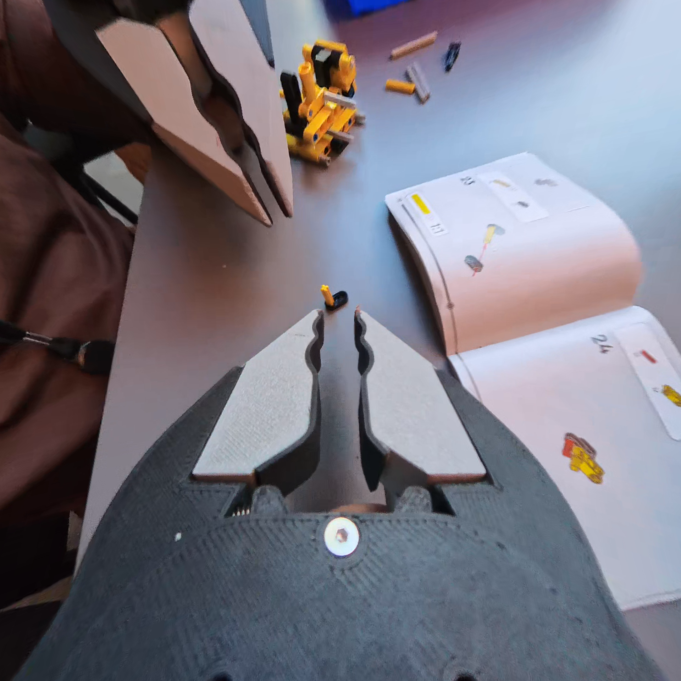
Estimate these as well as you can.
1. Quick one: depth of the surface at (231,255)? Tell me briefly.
Estimated at 8.0 inches.
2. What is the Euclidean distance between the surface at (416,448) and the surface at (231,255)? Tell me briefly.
~7.4 inches
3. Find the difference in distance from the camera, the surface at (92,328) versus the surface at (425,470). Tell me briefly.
About 7.6 inches further away.
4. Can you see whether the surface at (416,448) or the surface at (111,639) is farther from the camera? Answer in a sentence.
It would be the surface at (416,448).
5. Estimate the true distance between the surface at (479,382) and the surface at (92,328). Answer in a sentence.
I'd say 12.5 inches.
